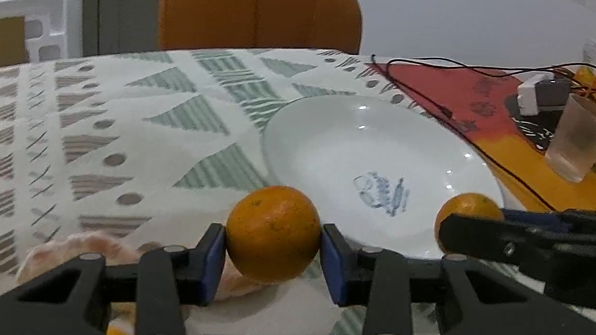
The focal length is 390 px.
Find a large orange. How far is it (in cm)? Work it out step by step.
Position in the image: (274, 226)
Endpoints: (273, 186), (273, 283)
Size in pixels = 283 - 186 = 97 px
Real size ≈ 3.7 cm
Distance = focal length × real size / size in pixels = 390 × 3.7 / 97 = 14.9 cm
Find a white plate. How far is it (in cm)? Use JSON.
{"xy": [377, 168], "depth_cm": 33.7}
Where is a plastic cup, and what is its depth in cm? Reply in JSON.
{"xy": [584, 128], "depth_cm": 36.8}
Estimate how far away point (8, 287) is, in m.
0.173
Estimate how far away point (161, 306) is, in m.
0.072
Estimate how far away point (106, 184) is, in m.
0.259
